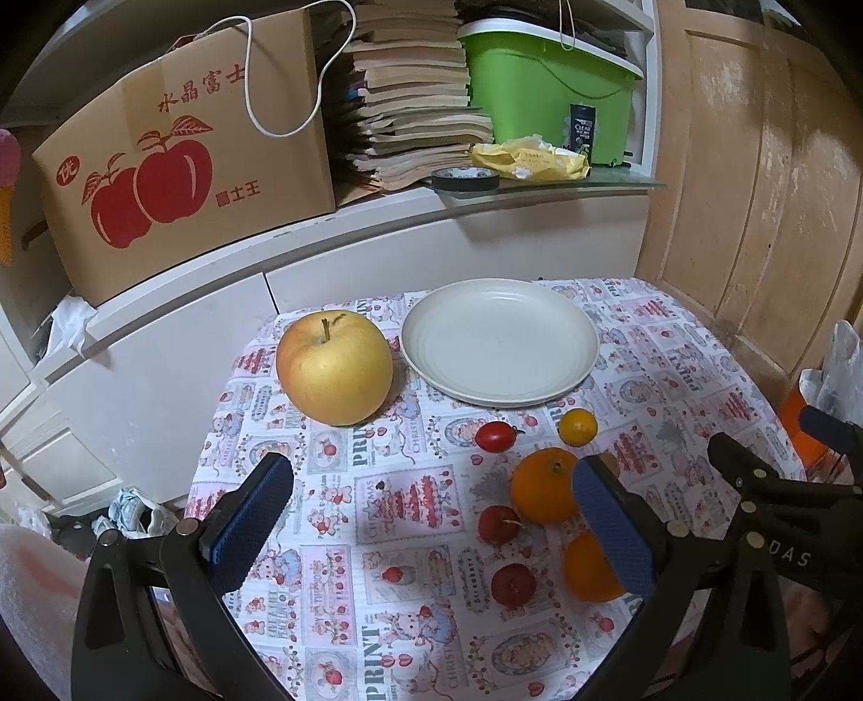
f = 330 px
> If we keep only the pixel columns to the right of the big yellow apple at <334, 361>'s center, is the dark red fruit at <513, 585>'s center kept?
yes
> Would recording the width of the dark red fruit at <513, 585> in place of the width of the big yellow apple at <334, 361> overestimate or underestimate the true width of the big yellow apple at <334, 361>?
underestimate
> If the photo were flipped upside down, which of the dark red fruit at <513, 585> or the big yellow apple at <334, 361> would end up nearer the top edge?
the dark red fruit
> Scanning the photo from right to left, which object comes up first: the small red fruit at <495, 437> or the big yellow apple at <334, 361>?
the small red fruit
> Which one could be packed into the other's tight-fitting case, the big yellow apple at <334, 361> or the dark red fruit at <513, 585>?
the dark red fruit
